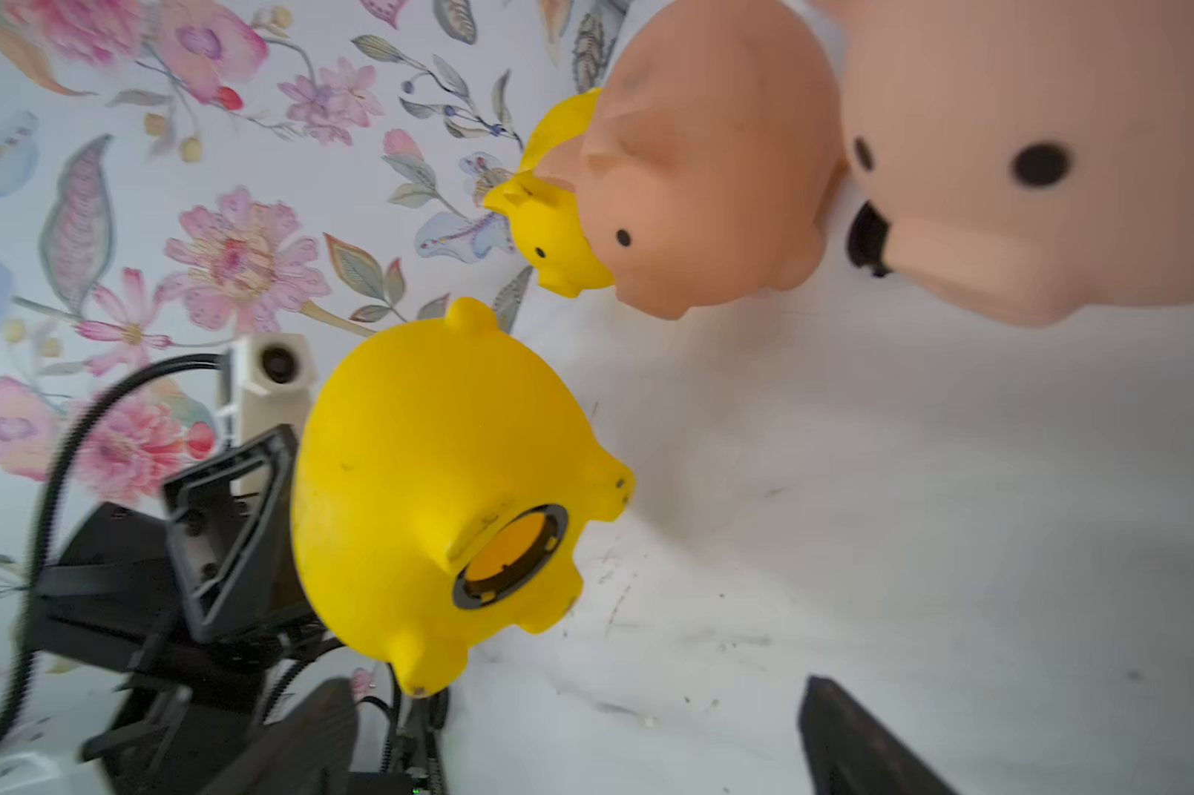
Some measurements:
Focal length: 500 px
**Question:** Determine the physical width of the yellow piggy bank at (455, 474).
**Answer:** 0.091m

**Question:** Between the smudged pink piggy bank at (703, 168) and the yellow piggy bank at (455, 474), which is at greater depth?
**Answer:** the smudged pink piggy bank

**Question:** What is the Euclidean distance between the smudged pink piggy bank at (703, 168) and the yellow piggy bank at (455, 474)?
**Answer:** 0.122m

